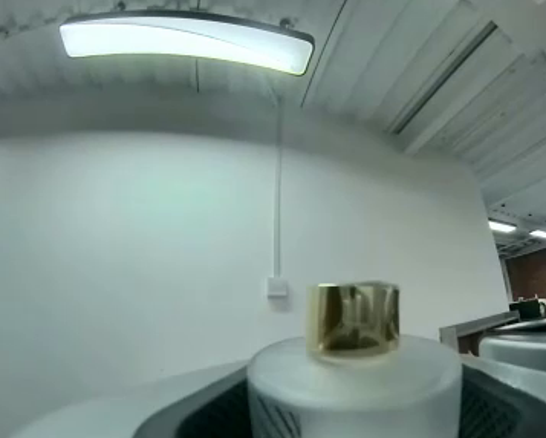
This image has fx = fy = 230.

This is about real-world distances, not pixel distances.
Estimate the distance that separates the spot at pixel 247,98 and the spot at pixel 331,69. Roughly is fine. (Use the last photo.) 2 feet
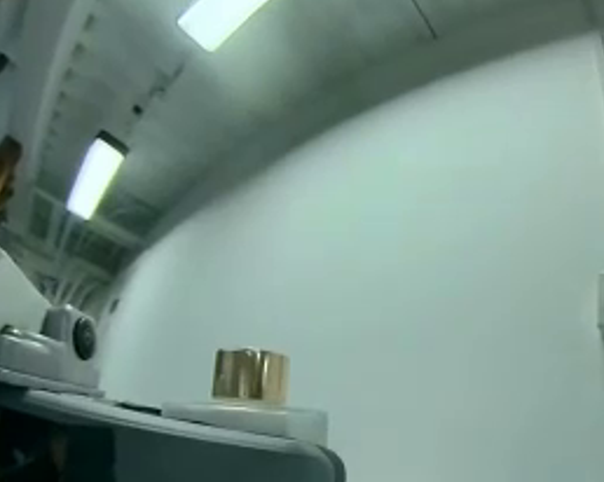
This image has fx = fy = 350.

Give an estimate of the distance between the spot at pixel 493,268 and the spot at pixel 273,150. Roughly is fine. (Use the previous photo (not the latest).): 7 feet
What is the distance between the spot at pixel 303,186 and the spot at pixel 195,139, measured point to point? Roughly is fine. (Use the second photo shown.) 4 feet
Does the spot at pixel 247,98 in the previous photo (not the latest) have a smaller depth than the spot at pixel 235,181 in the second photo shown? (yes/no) Yes
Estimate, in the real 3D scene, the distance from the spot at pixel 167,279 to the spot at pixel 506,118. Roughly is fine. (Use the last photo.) 6 feet
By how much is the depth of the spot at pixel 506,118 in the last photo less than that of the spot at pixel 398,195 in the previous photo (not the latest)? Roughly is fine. 2 feet
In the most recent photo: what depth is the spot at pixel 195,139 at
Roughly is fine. 8 feet
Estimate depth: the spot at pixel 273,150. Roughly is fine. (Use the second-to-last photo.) 5 feet
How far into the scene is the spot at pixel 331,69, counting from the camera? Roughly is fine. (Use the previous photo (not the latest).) 4 feet
